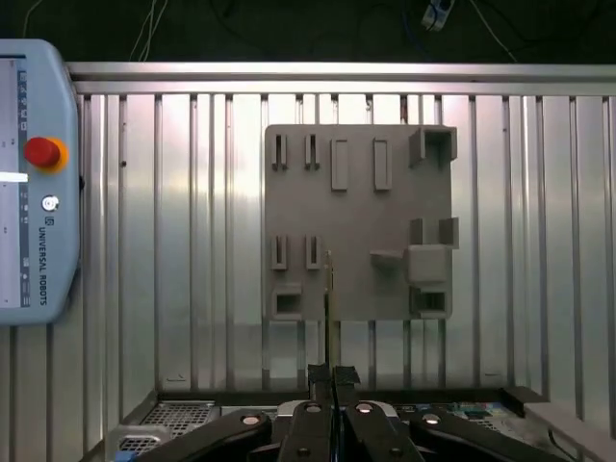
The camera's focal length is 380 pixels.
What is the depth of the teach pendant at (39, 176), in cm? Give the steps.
Actual size ≈ 29.4 cm
Opposite edges: (39, 40), (39, 323)
Size in pixels = 323 - 40 = 283 px
Distance from the camera = focal length * actual size / size in pixels = 380 * 29.4 / 283 = 39.5 cm
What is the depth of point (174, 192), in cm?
42.5
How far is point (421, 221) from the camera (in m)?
0.391
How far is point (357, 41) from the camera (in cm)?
128.4
